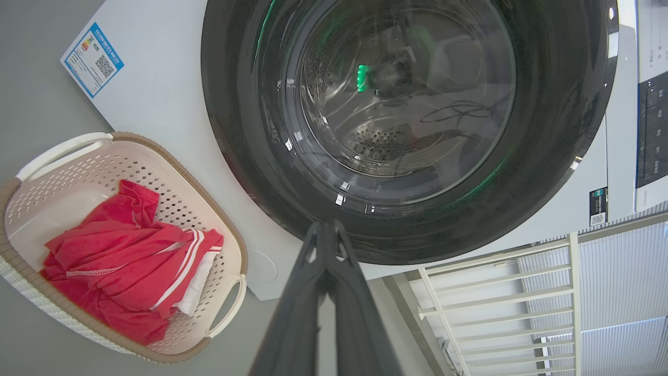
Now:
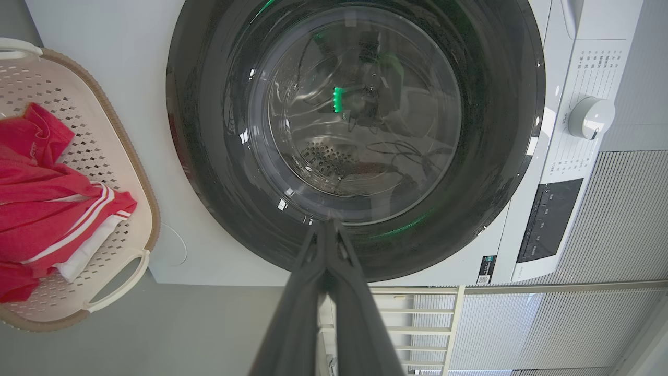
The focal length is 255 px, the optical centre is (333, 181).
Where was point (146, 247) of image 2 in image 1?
[241, 272]
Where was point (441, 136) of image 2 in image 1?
[494, 76]
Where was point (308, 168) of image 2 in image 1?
[357, 157]
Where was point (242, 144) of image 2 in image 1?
[289, 152]
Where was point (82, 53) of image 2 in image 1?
[142, 125]
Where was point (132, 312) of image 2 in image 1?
[248, 331]
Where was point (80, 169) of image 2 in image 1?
[173, 221]
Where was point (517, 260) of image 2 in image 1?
[637, 184]
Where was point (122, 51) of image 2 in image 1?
[170, 111]
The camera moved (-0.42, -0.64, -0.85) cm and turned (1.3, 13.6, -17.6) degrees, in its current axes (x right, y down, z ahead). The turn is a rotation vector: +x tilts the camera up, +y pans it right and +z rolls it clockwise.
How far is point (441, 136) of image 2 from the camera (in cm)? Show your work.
Match in image 1: (494, 76)
Lens distortion: small
Without the rotation = (494, 76) rotated by (-1.3, -13.6, 17.6) degrees = (439, 133)
Disparity in y = 133 - 136 = -3 px, too small to triangulate
Depth ~ 32.5 cm
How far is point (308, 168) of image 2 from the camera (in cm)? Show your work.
Match in image 1: (357, 157)
Lens distortion: small
Without the rotation = (357, 157) rotated by (-1.3, -13.6, 17.6) degrees = (302, 162)
Disparity in x = 302 - 308 = -6 px, too small to triangulate
Depth ~ 38.0 cm
